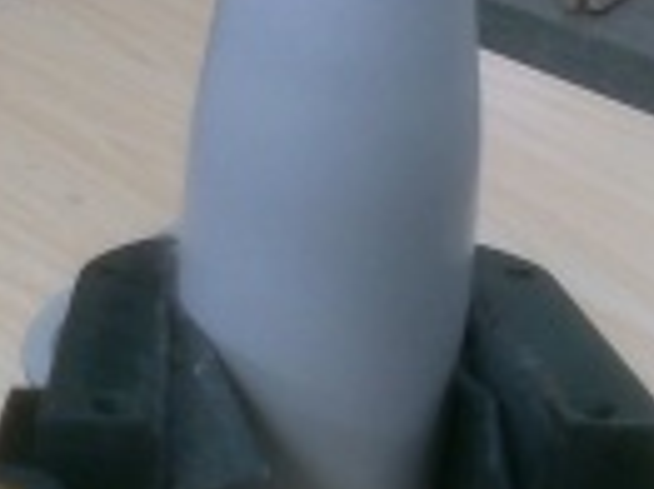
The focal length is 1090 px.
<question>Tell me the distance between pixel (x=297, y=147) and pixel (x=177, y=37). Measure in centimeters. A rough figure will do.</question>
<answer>46 cm</answer>
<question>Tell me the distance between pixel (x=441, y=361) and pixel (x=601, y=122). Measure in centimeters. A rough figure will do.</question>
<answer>40 cm</answer>
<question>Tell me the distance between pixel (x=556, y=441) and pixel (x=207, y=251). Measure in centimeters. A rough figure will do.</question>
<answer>3 cm</answer>
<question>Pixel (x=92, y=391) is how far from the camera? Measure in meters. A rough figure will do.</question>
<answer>0.08 m</answer>
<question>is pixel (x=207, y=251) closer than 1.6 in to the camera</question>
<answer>no</answer>
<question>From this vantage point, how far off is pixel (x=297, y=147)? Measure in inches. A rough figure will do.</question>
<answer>3 in</answer>
